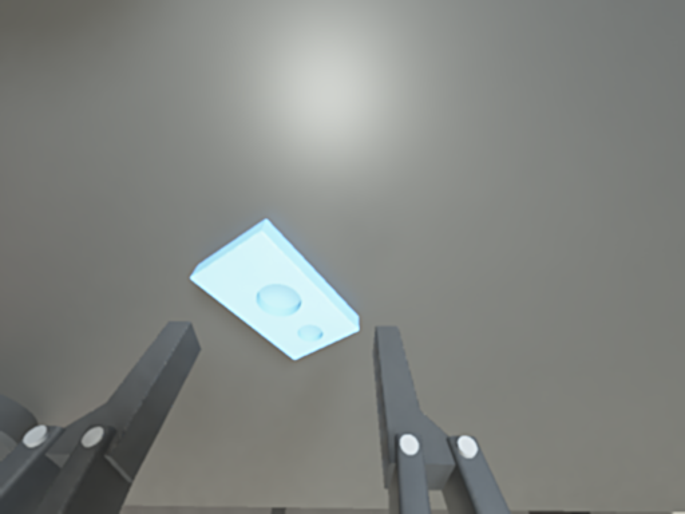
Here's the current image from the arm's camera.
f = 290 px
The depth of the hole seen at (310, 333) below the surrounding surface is 0.4 centimetres.
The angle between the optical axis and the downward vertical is 35°.
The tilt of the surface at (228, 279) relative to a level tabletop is 0°.
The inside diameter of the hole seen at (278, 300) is 2.2 centimetres.
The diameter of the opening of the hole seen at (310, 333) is 1.4 centimetres.
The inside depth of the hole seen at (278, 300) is 0.6 centimetres.
